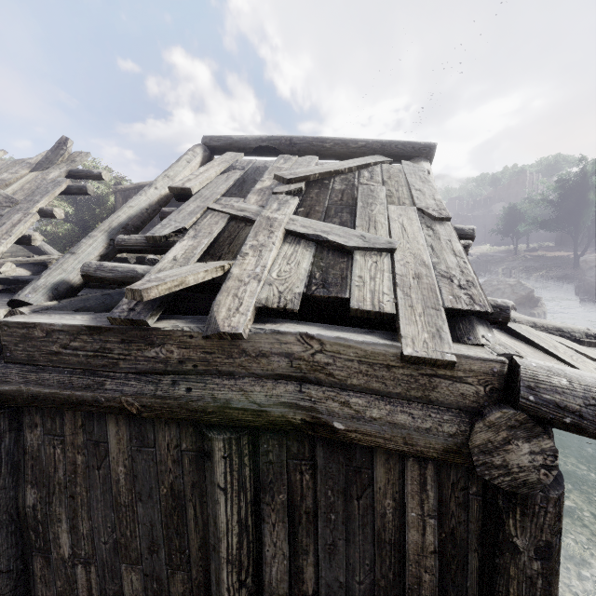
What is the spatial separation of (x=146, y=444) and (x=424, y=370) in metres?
2.46

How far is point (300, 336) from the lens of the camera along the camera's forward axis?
7.72 ft

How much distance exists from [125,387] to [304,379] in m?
1.55

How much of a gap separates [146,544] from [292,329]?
8.30 ft

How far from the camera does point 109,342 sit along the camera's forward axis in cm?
258

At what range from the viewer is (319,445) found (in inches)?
95.4

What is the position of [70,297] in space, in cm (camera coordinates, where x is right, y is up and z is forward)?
(-272, 1, 356)

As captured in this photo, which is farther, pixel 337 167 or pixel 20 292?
pixel 337 167

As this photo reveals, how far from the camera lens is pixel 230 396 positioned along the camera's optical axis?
2.41 m

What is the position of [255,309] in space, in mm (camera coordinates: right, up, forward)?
(-365, -100, 2566)

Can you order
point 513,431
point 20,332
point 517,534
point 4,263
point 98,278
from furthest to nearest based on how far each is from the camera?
point 4,263
point 98,278
point 20,332
point 517,534
point 513,431

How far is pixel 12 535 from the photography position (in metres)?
2.94

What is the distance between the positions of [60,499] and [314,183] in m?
4.96

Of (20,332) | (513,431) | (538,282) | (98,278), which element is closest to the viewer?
(513,431)

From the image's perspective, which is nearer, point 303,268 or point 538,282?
point 303,268

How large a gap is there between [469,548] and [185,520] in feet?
7.88

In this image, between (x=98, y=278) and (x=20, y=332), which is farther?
(x=98, y=278)

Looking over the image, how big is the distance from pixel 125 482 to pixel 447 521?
279 cm

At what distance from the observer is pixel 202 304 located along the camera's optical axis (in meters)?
4.82

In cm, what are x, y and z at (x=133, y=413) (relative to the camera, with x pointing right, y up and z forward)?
(-143, -100, 259)

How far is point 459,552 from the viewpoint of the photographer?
236cm

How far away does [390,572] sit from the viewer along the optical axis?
2.47 m

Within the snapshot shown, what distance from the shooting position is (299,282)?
2750mm
